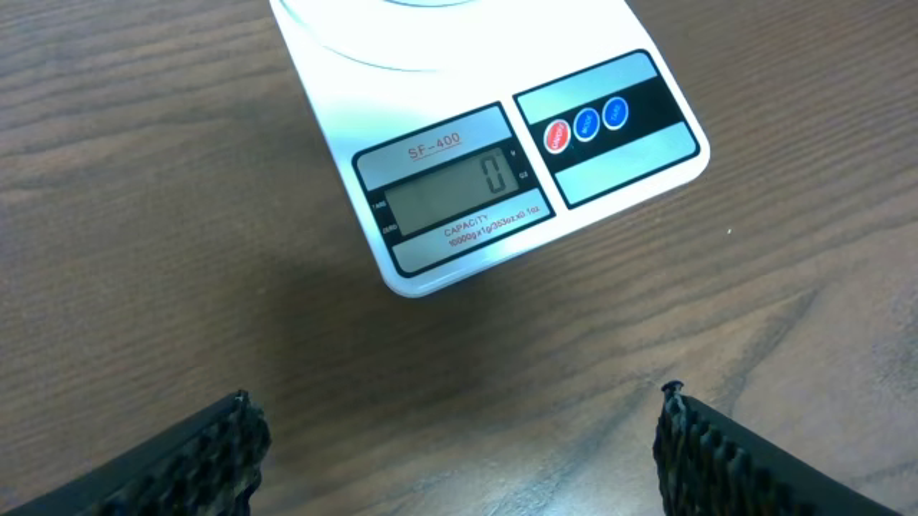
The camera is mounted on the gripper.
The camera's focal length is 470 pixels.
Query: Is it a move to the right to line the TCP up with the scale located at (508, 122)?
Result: yes
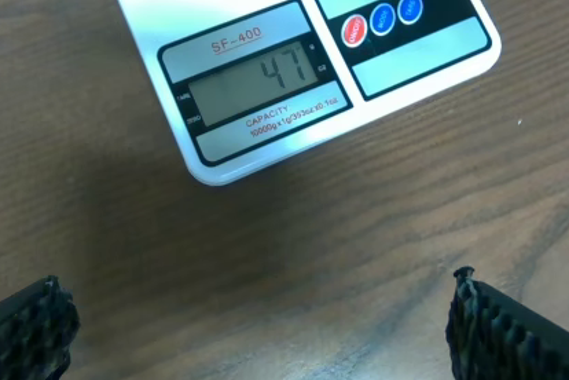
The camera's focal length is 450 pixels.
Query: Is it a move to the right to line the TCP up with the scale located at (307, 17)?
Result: yes
